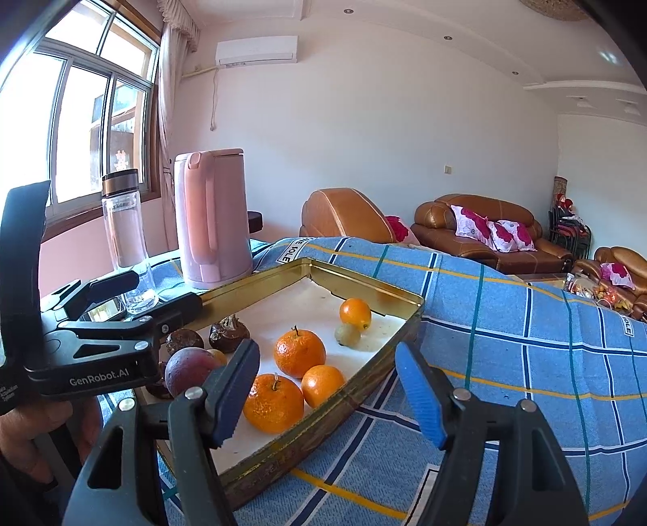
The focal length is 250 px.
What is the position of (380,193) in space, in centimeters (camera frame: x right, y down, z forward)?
(56.5, -88.8, 244.3)

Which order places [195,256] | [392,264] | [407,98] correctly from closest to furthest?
[195,256] < [392,264] < [407,98]

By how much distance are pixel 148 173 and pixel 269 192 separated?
1.21 metres

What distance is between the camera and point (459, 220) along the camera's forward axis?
6.898 ft

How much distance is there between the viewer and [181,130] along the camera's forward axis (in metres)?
1.86

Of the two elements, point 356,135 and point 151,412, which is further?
point 356,135

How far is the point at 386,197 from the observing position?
2.47m

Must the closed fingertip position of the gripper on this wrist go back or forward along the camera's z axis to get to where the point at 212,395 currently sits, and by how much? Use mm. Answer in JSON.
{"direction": "back", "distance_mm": 56}

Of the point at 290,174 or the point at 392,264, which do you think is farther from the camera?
the point at 290,174

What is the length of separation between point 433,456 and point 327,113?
8.481 ft

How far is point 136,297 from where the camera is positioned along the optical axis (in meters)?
0.30

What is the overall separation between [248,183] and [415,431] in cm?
246.9

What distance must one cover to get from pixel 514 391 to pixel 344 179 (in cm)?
243.0

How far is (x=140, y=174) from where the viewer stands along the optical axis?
1531 mm

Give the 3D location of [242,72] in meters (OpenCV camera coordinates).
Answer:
(-0.836, -2.039, 1.715)

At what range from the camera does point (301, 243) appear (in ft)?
1.44

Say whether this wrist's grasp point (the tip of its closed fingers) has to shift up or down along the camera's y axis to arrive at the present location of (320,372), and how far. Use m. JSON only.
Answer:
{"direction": "down", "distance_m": 0.035}

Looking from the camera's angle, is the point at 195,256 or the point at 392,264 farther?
the point at 392,264

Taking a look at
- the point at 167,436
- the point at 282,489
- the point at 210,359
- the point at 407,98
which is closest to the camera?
the point at 167,436

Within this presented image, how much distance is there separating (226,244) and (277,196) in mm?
2114

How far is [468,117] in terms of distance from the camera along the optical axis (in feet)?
7.04

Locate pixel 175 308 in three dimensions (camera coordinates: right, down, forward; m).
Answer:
(-0.093, 0.019, 0.132)

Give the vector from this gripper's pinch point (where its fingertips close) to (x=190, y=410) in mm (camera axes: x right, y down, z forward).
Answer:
(-46, 7, -65)

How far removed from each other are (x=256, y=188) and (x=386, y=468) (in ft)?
8.11

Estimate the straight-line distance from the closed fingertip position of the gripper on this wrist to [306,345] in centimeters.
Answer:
8.5

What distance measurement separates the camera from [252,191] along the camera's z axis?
227.2 centimetres

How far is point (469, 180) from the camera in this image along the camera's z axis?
2468mm
